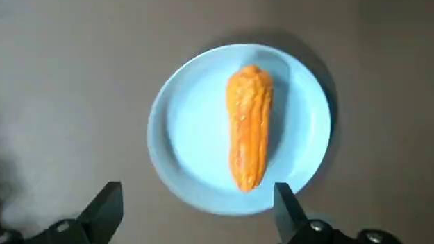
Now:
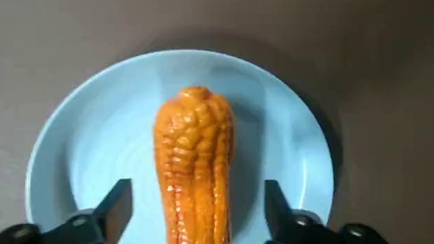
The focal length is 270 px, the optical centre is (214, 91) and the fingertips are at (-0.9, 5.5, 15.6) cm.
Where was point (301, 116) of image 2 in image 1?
[311, 84]
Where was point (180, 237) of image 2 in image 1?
[241, 150]
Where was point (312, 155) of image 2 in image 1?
[318, 109]
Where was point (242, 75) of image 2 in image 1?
[276, 58]
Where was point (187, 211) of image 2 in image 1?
[245, 136]
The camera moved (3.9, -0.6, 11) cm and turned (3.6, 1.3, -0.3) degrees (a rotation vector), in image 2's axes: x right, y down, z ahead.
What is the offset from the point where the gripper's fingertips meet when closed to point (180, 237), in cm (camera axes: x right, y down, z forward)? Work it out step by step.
Same point in image 1: (241, 150)
Lens distortion: small
Without the rotation = (241, 150) rotated by (-3.6, -1.3, 0.3) degrees = (235, 168)
Disparity in y = 168 − 237 = -69 px
Pixels from centre = 168 − 91 = 77 px
Depth = (focal length × move down − pixels from centre × move ahead) / disparity = (270 × (-0.6) − 77 × 11) / (-69) = (-162 − 847) / (-69) = -1009 / (-69) = 14.6 cm
Right of the camera = (x − centre x) × depth / focal length = (180 − 214) × 14.6 / 270 = -1.8 cm
Down from the camera = (y − centre y) × depth / focal length = (237 − 91) × 14.6 / 270 = 7.9 cm
From the fingertips = (right, down, depth) − fingertips = (-1.8, 7.9, 14.6) − (-0.9, 5.5, 15.6) = (-0.9, 2.4, -1.0) cm
Is that point where the fingertips would close? no
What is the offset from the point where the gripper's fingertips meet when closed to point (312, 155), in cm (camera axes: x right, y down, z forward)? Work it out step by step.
Same point in image 1: (318, 109)
Lens distortion: small
Without the rotation = (318, 109) rotated by (-3.6, -1.3, 0.3) degrees = (312, 126)
Disparity in y = 126 − 155 = -29 px
Pixels from centre = 126 − 91 = 35 px
Depth = (focal length × move down − pixels from centre × move ahead) / disparity = (270 × (-0.6) − 35 × 11) / (-29) = (-162 − 385) / (-29) = -547 / (-29) = 18.9 cm
Right of the camera = (x − centre x) × depth / focal length = (312 − 214) × 18.9 / 270 = 6.9 cm
Down from the camera = (y − centre y) × depth / focal length = (155 − 91) × 18.9 / 270 = 4.5 cm
From the fingertips = (right, down, depth) − fingertips = (6.9, 4.5, 18.9) − (-0.9, 5.5, 15.6) = (7.8, -1.0, 3.3) cm
Is that point where the fingertips would close? no
